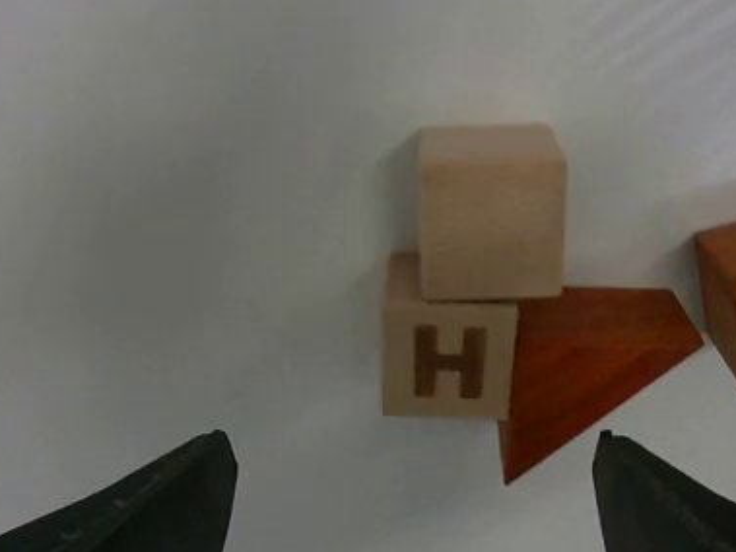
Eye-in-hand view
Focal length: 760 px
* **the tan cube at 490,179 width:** 2.9 cm
